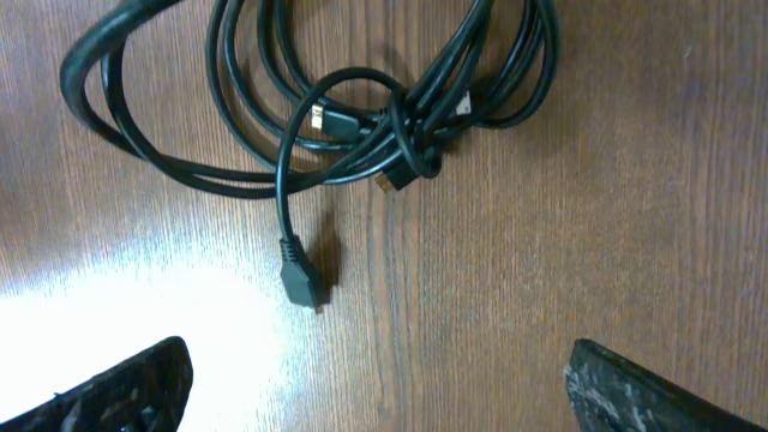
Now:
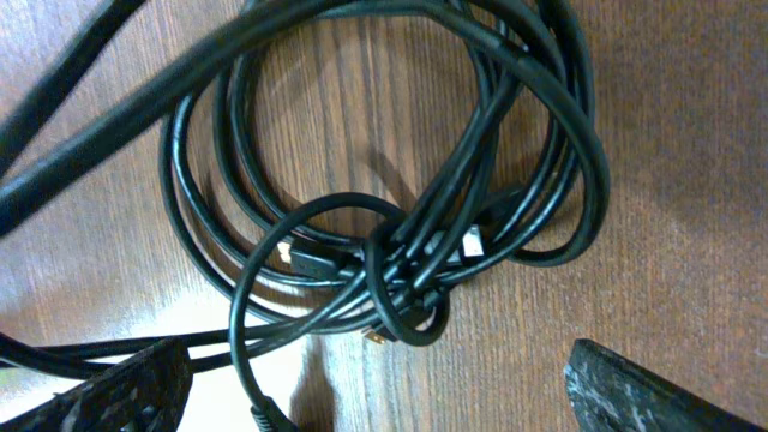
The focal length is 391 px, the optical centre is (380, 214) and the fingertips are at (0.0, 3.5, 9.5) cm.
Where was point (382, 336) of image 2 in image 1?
[390, 183]
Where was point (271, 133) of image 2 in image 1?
[305, 28]
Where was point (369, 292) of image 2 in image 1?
[388, 137]
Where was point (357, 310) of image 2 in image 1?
[371, 161]
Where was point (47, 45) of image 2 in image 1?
out of view
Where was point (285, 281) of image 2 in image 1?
[309, 146]
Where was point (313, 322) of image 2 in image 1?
[338, 169]
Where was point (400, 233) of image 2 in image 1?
[413, 92]
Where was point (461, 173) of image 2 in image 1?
[460, 50]
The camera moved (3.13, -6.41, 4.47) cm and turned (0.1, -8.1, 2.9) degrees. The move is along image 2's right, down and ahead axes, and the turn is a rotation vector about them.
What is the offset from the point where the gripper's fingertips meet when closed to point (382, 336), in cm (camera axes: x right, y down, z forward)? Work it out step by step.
Same point in image 1: (390, 183)
Lens distortion: small
Without the rotation = (390, 183) rotated by (-0.1, 8.1, -2.9) degrees = (444, 181)
Parallax in y = 181 - 336 = -155 px
Pixels from centre = 181 - 214 = -33 px
Depth = (focal length * move down - pixels from centre * move ahead) / parallax = (391 * (-6.41) - (-33) * 4.47) / (-155) = (-2506.31 - (-147.51)) / (-155) = -2358.8 / (-155) = 15.2 cm
Right of the camera = (x - centre x) * depth / focal length = (382 - 380) * 15.2 / 391 = 0.1 cm
Down from the camera = (y - centre y) * depth / focal length = (336 - 214) * 15.2 / 391 = 4.7 cm
From the fingertips = (right, down, depth) - fingertips = (0.1, 4.7, 15.2) - (0.0, 3.5, 9.5) = (0.1, 1.2, 5.7) cm
Would the fingertips close on that exact spot? no
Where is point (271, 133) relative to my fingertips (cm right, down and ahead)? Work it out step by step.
Same point in image 1: (305, 28)
Lens distortion: small
Without the rotation = (305, 28) rotated by (-0.1, 8.1, -2.9) degrees = (352, 35)
Parallax in y = 35 - 133 = -98 px
Pixels from centre = 35 - 214 = -179 px
Depth = (focal length * move down - pixels from centre * move ahead) / parallax = (391 * (-6.41) - (-179) * 4.47) / (-98) = (-2506.31 - (-800.13)) / (-98) = -1706.18 / (-98) = 17.4 cm
Right of the camera = (x - centre x) * depth / focal length = (271 - 380) * 17.4 / 391 = -4.9 cm
Down from the camera = (y - centre y) * depth / focal length = (133 - 214) * 17.4 / 391 = -3.6 cm
From the fingertips = (right, down, depth) - fingertips = (-4.9, -3.6, 17.4) - (0.0, 3.5, 9.5) = (-4.9, -7.1, 7.9) cm
Would the fingertips close on that exact spot? no
